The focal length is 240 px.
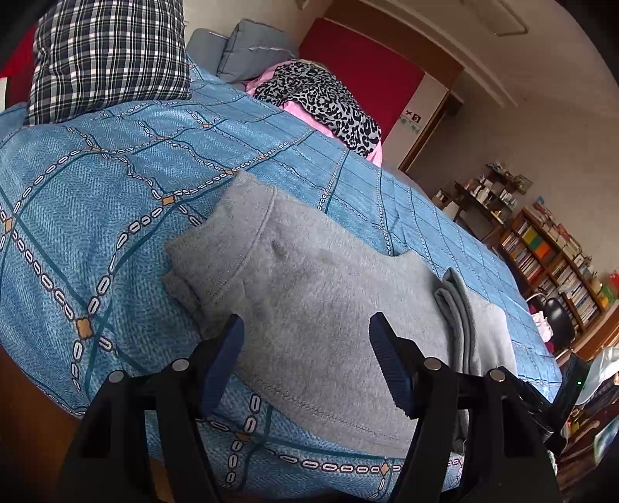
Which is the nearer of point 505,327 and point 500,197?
point 505,327

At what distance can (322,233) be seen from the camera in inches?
8.96

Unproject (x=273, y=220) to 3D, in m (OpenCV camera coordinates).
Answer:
(-0.027, -0.027, 0.188)

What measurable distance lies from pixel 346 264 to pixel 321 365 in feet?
0.34

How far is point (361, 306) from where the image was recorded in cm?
19.2

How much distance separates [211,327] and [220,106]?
2.011 ft

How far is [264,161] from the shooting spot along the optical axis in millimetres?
360

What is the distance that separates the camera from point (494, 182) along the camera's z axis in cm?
264.3

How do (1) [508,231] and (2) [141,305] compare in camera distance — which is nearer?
(2) [141,305]

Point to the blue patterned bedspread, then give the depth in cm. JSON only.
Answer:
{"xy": [115, 174], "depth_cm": 14.5}

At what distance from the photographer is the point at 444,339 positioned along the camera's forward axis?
23.2 cm

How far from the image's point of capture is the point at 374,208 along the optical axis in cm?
49.2

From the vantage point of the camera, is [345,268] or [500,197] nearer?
[345,268]

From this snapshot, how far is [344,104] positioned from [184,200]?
3.636ft

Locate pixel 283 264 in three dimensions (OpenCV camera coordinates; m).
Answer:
(-0.017, 0.007, 0.170)

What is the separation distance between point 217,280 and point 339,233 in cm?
15.4

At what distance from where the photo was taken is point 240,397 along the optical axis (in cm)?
11.4

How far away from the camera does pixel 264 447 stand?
0.10m
